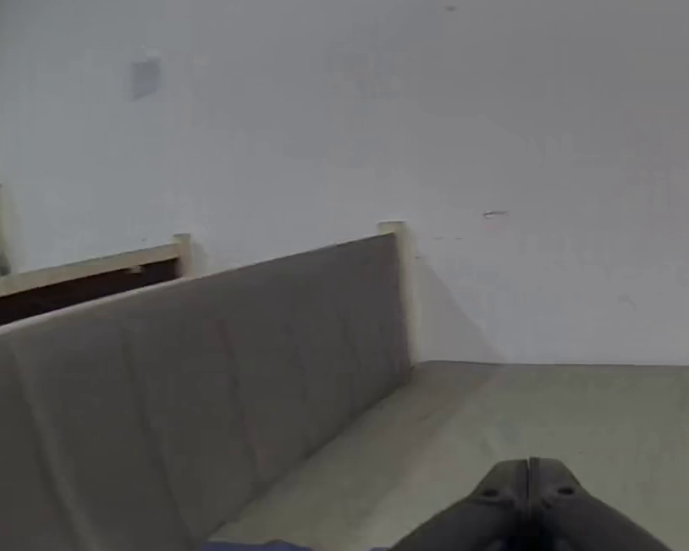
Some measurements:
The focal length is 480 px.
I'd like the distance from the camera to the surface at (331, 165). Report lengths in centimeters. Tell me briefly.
Seen from the camera, the surface at (331, 165) lies at a depth of 139.5 cm.
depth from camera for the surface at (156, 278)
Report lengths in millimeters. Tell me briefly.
The surface at (156, 278) sits 1636 mm from the camera.
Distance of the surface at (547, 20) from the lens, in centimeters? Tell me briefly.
In this image, the depth of the surface at (547, 20) is roughly 99.2 cm.
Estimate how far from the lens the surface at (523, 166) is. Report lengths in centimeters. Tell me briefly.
Measured from the camera, the surface at (523, 166) is 109.0 cm away.
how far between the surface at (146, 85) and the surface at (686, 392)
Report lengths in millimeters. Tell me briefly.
The distance from the surface at (146, 85) to the surface at (686, 392) is 2124 mm.
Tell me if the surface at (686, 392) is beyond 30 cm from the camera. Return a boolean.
true
